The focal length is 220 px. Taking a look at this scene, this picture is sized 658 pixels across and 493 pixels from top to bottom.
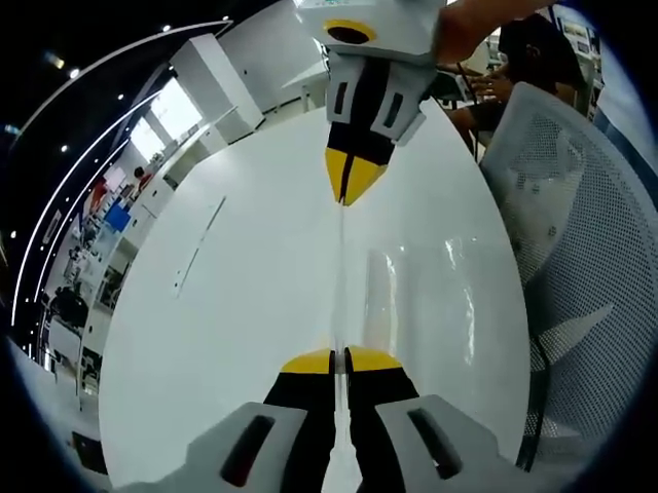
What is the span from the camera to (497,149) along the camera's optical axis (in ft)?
0.749

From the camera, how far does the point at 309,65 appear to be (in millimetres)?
3093

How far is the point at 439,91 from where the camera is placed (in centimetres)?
122.3

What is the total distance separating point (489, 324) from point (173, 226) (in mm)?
848

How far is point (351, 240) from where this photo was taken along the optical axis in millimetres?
290

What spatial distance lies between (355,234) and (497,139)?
26.4 cm

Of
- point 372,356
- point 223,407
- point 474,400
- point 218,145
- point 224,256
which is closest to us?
point 372,356

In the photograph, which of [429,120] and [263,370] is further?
[429,120]

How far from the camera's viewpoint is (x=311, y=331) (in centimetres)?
23.7

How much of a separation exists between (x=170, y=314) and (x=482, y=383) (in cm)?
53.5

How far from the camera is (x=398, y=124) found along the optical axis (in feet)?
0.427

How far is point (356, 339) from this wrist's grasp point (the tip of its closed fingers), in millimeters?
105

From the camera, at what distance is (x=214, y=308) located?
1.021 ft

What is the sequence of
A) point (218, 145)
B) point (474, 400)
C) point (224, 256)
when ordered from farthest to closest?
1. point (218, 145)
2. point (224, 256)
3. point (474, 400)

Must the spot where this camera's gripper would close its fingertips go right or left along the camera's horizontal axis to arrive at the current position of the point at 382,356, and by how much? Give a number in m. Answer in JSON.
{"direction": "right", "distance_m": 0.026}

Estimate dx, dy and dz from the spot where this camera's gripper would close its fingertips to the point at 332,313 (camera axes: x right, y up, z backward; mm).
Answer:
(1, -28, -116)

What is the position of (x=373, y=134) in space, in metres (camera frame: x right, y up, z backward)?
(0.030, 0.083, -0.145)

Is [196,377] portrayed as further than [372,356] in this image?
Yes

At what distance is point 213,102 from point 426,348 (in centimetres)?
447.9

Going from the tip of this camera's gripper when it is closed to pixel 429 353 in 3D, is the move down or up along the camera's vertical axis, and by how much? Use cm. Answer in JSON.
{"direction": "down", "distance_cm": 5.5}

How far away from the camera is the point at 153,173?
2712mm

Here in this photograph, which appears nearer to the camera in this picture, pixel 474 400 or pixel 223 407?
pixel 474 400

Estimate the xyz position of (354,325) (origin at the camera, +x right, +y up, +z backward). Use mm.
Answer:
(22, -87, -223)

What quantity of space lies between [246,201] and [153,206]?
2.059 m

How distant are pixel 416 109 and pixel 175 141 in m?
4.977

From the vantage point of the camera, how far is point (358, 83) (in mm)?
127

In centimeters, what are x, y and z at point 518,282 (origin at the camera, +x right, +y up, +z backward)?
(20.3, -4.2, -17.1)
